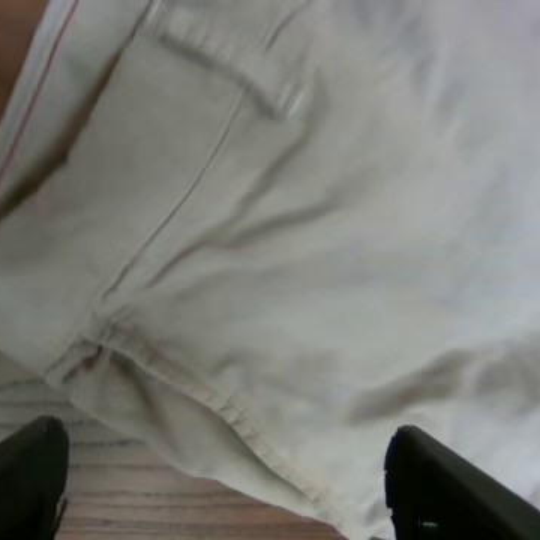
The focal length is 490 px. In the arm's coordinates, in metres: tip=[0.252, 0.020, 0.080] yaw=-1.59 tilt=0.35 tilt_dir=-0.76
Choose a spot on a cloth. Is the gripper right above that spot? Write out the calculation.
Cloth: at (357, 237)
Going straight down, the gripper lands at: (170, 314)
Gap right in the picture ≈ 0.074 m
Gap up in the picture ≈ 0.027 m
Picture right, in the arm's axes = (cos(yaw), sin(yaw)) = (cos(-1.59), sin(-1.59)) = (-0.019, -1.000)
Picture up, in the arm's axes = (-sin(yaw), cos(yaw)) = (1.000, -0.019)
Move = gap right × picture right + gap up × picture up = 0.074 × (-0.019, -1.000) + 0.027 × (1.000, -0.019) = (0.026, -0.075) m
Goal = tip + move = (0.252, 0.020) + (0.026, -0.075) = (0.278, -0.055) m
Length of the move = √(0.026² + (-0.075)²) = 0.079 m
Lined up (within 0.02 m)? 0.079 ≥ 0.02, so no
